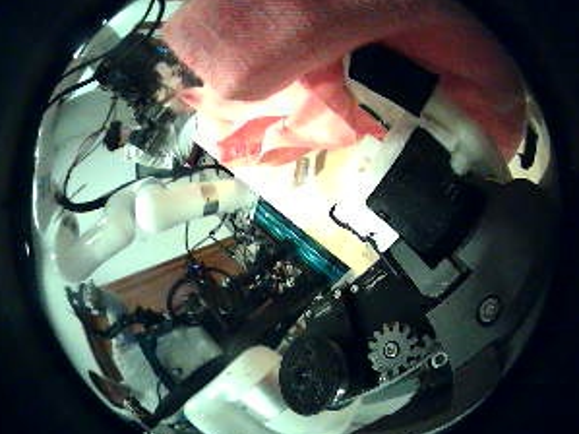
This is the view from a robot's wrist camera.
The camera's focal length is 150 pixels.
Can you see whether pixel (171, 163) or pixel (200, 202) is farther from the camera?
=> Pixel (171, 163) is further away.
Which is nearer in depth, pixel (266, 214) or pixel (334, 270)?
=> Pixel (334, 270) is nearer.
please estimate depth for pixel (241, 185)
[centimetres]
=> Roughly 42.0 centimeters.
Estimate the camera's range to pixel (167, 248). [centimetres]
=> Roughly 130.6 centimeters.
